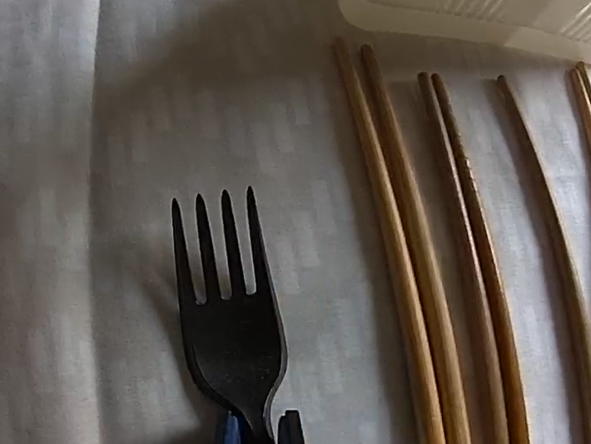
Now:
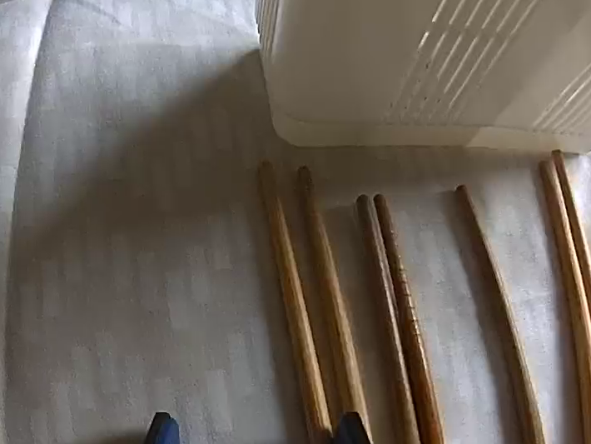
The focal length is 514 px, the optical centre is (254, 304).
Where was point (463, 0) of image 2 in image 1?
out of view
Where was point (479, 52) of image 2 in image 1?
out of view
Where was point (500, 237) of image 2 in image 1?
[535, 122]
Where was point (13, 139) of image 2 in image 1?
[90, 8]
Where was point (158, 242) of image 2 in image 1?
[243, 99]
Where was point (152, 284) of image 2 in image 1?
[239, 134]
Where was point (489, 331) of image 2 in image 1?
[530, 198]
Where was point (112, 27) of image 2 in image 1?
out of view
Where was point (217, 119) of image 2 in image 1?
[288, 1]
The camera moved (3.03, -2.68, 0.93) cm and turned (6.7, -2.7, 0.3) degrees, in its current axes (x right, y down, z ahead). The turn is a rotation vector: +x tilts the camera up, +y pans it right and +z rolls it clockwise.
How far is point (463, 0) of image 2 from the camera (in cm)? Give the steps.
Match in image 1: out of view, so can't triangulate
Depth by eye ≈ 9.0 cm
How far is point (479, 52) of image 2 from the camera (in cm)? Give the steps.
Match in image 1: out of view, so can't triangulate
Depth by eye ≈ 10.8 cm
